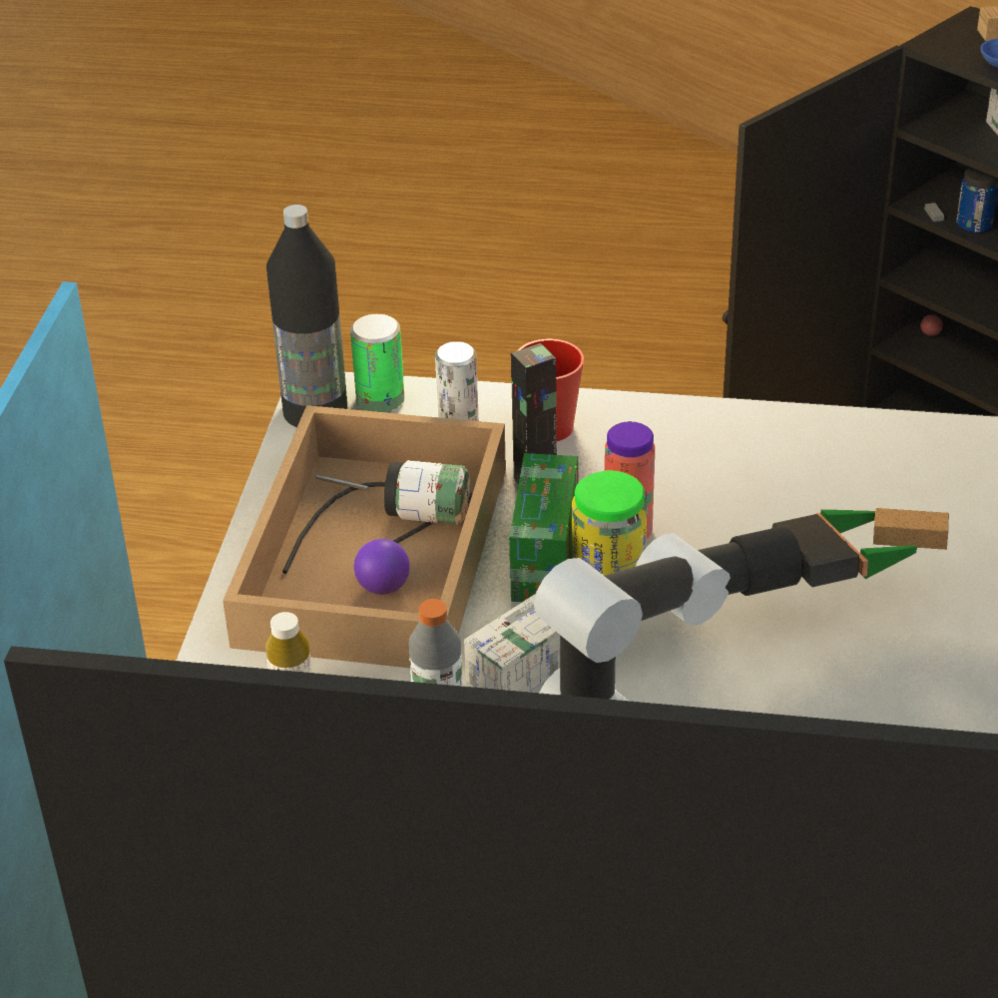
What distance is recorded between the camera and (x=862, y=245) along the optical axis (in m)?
3.85

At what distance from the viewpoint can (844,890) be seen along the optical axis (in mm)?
1826

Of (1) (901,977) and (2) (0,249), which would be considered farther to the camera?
(2) (0,249)

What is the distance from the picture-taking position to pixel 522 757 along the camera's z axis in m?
1.78

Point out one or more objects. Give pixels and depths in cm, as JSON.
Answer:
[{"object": "can", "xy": [377, 363], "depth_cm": 261.3}, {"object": "jar", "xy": [609, 521], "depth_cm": 227.4}]

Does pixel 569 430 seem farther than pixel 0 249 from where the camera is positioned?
No

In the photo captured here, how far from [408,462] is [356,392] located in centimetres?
24.4

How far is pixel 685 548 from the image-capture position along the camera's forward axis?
223.2cm

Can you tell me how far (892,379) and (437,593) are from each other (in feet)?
6.69

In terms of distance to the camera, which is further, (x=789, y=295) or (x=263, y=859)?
(x=789, y=295)

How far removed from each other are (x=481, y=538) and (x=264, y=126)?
118.98 inches

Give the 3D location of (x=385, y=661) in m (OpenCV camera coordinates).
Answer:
(-0.131, 0.187, 2.286)

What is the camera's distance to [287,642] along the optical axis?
217.9cm

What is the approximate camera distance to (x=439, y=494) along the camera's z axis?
7.960 ft

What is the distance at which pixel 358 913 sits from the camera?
1.95 metres

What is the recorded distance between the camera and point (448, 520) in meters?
2.44

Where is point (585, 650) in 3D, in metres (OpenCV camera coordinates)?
(0.085, 0.149, 1.958)

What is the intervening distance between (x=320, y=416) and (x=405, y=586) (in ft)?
0.95
